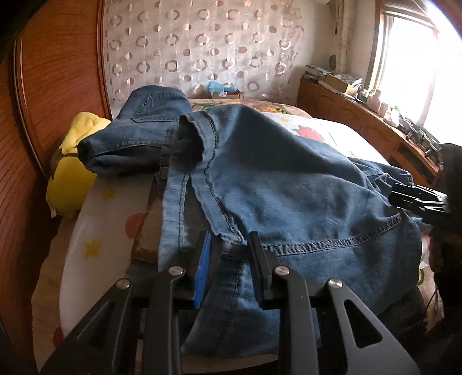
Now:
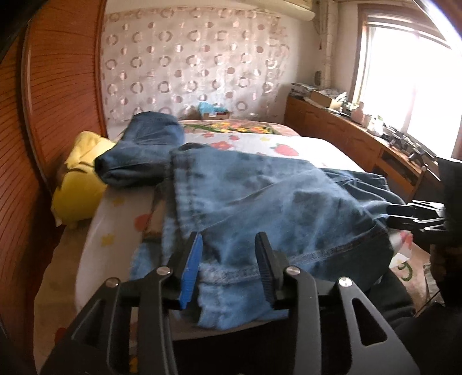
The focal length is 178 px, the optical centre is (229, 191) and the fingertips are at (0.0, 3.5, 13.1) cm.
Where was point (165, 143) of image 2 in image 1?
[166, 120]
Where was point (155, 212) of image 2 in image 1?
[149, 214]
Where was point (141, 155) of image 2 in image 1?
[135, 136]
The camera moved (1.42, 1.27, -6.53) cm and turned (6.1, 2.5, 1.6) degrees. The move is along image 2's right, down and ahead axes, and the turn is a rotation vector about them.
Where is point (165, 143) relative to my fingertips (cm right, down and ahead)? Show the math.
Match in image 1: (166, 120)
Lens distortion: too large to triangulate
Depth ≈ 32.9 cm
Right of the camera ≈ -12.8 cm
Down from the camera ≈ -9.6 cm
Offset = (right, down, depth) - fingertips = (-12.8, -9.6, 32.9) - (0.0, 3.5, 13.1) = (-12.8, -13.1, 19.8) cm
Between the fingers? no
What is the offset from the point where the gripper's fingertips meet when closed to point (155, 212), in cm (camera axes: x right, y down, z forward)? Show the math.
Match in image 1: (149, 214)
Lens distortion: small
Without the rotation = (149, 214) rotated by (-6.1, -2.5, -1.6) degrees = (139, 237)
Disparity in y = 237 - 212 = 25 px
Pixels from centre = 237 - 191 = 46 px
Depth = (focal length · move down - pixels from centre · move ahead) / disparity = (178 · 1.27 - 46 · (-6.53)) / 25 = (226.06 - (-300.38)) / 25 = 526.44 / 25 = 21.1 cm
Right of the camera ≈ -9.3 cm
Down from the camera ≈ 2.6 cm
Offset = (right, down, depth) - fingertips = (-9.3, 2.6, 21.1) - (0.0, 3.5, 13.1) = (-9.3, -0.9, 8.0) cm
Between the fingers? no
